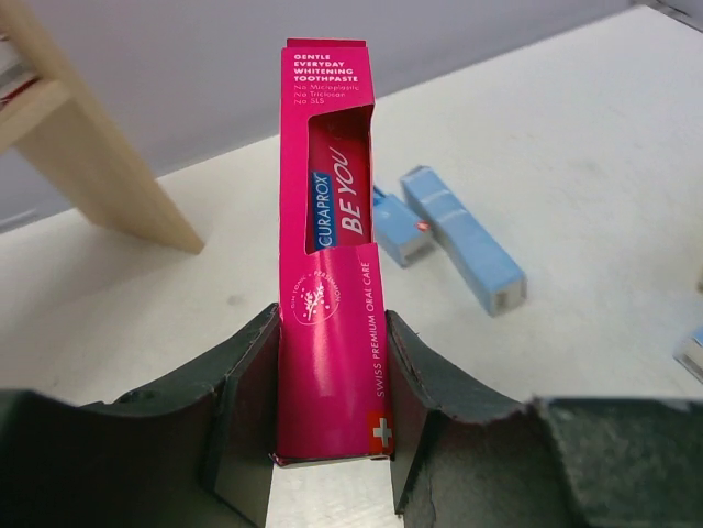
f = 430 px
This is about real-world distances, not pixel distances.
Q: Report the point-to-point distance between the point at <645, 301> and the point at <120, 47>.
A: roughly 604 mm
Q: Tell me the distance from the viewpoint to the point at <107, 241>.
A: roughly 542 mm
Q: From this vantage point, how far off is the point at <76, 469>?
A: roughly 40 mm
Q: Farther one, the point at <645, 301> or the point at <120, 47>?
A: the point at <120, 47>
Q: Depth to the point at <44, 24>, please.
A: roughly 472 mm
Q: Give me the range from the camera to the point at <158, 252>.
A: roughly 505 mm
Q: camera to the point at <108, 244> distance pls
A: roughly 539 mm
